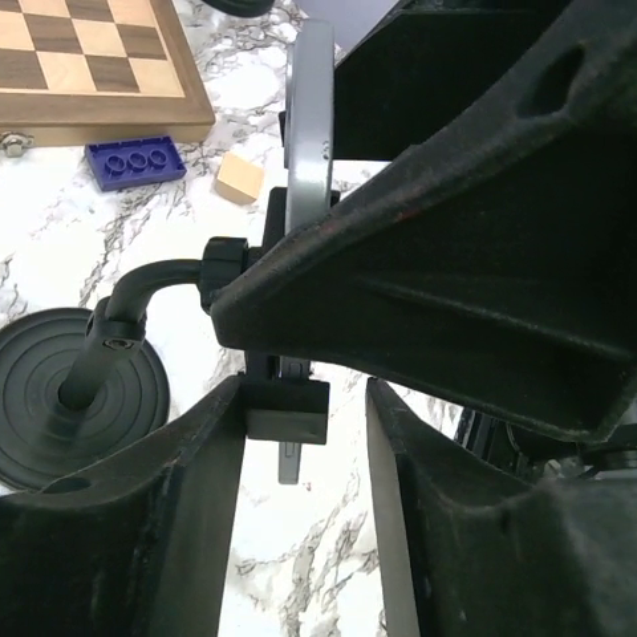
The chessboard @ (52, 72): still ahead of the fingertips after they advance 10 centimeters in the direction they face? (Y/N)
Y
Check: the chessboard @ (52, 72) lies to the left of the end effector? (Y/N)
Y
